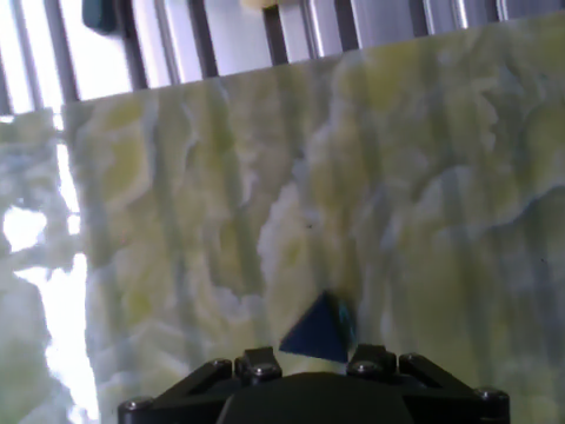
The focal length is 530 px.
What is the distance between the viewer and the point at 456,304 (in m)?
0.29

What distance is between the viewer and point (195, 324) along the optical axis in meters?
0.31

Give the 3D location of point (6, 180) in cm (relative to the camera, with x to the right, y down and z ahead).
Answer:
(-15.6, -1.8, 31.7)

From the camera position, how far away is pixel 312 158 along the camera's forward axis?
29.7 centimetres

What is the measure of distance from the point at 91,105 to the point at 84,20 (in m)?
0.04

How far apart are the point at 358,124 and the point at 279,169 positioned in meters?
0.05

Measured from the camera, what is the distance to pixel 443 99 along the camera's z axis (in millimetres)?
287

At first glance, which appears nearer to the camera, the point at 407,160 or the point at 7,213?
the point at 407,160

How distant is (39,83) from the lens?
313mm

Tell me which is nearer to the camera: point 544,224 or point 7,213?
point 544,224

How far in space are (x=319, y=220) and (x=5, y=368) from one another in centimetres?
20.2

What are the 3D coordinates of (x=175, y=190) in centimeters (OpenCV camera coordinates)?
(-6.0, -1.2, 30.7)

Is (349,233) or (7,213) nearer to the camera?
(349,233)

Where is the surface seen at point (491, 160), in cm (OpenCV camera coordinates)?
(11.5, -2.8, 28.6)

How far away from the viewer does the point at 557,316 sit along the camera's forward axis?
28.7cm

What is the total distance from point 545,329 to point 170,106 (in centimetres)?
24.4

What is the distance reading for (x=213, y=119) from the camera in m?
0.30

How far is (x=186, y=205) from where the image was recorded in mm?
306

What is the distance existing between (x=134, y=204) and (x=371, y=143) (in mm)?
138

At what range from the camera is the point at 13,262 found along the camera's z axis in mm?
320

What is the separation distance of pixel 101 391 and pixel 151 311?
0.181 feet
